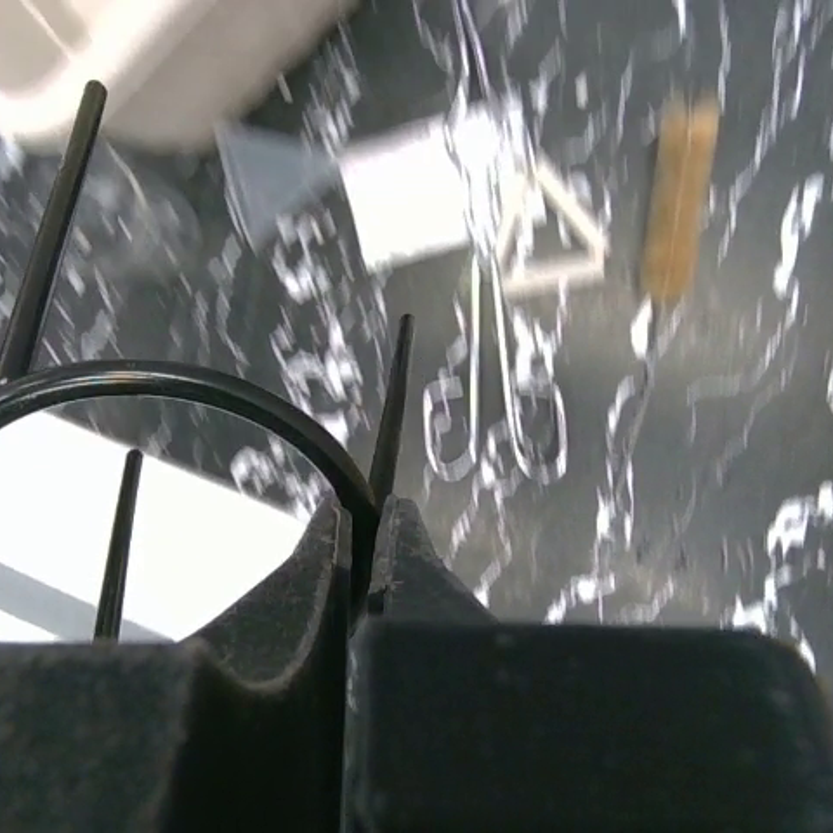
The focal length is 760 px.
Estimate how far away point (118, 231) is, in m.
0.426
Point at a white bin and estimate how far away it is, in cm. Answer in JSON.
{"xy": [184, 56], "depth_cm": 29.1}
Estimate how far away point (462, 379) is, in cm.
40.1
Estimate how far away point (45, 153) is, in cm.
42.8
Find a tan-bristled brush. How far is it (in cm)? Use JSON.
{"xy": [691, 120], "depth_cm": 34.6}
